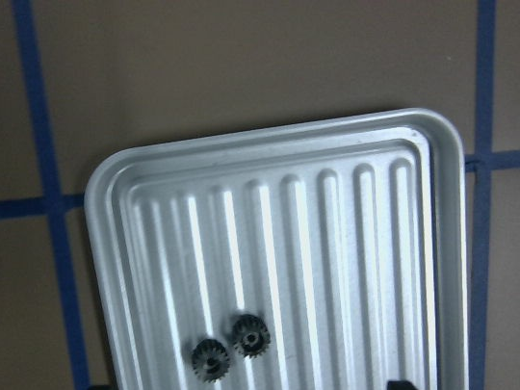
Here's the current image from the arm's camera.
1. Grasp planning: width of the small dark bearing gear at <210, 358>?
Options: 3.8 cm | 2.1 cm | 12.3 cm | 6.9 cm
2.1 cm
